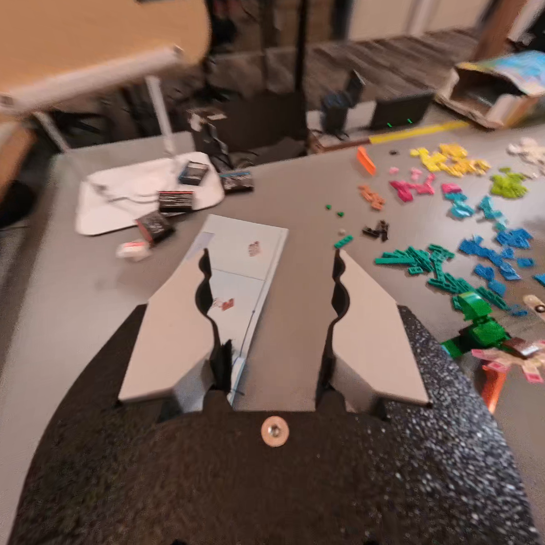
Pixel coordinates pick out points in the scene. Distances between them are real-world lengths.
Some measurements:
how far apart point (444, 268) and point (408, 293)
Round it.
It comes to 7 centimetres.
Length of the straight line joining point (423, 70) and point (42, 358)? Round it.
roughly 385 centimetres
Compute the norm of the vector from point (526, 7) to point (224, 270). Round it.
Estimated: 407 centimetres.
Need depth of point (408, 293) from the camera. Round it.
Roughly 28 centimetres from the viewpoint.
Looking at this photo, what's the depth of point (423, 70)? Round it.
The camera is 257 centimetres from point (423, 70).
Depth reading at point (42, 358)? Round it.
About 24 centimetres.
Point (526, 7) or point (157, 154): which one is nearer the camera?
Looks like point (157, 154).
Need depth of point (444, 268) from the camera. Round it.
Roughly 30 centimetres from the viewpoint.
